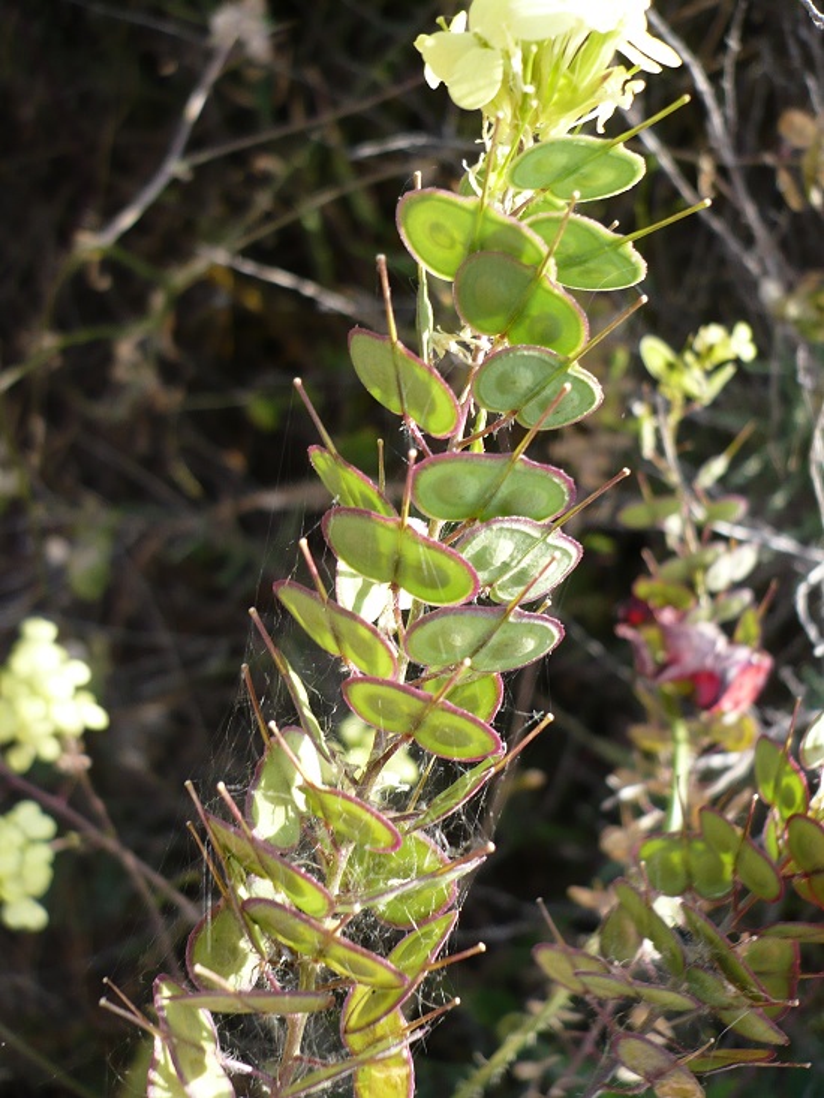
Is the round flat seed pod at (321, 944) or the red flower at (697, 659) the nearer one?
The round flat seed pod.

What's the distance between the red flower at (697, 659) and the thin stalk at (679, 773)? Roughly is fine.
0.01 metres.

